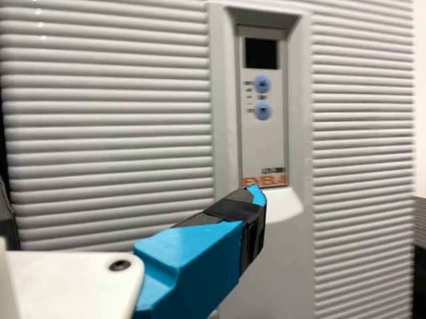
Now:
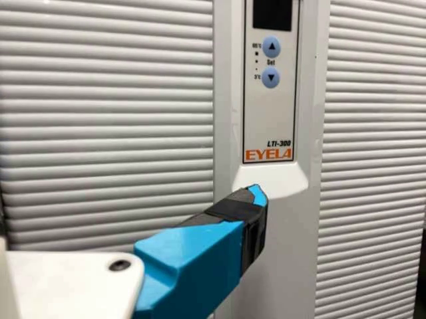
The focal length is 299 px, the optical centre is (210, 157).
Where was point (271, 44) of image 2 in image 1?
[262, 81]
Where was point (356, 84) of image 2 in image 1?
[340, 114]
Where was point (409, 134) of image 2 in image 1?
[393, 157]
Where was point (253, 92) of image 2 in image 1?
[247, 124]
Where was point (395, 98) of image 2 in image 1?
[378, 125]
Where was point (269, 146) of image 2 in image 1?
[264, 173]
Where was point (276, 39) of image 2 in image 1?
[266, 77]
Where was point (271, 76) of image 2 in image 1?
[263, 110]
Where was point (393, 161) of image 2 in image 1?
[381, 183]
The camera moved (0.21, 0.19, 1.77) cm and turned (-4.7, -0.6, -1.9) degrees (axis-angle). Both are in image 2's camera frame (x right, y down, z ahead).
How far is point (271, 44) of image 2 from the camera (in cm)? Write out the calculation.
Same point in image 1: (262, 81)
Lens distortion: small
With the camera's turn undone = (262, 81) rotated by (4.7, 0.6, 1.9) degrees = (270, 56)
Parallax in y = 56 - 44 = 12 px
Pixels from centre = 56 - 157 = -101 px
Depth = (focal length × move down - pixels from centre × move ahead) / parallax = (299 × 0.19 - (-101) × 1.77) / 12 = (56.81 - (-178.77)) / 12 = 235.58 / 12 = 19.6 cm
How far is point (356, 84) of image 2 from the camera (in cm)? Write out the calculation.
Same point in image 1: (340, 114)
Lens distortion: small
With the camera's turn undone = (340, 114) rotated by (4.7, 0.6, 1.9) degrees = (347, 93)
Parallax in x = 347 - 356 = -9 px, too small to triangulate
Depth ≈ 22.3 cm
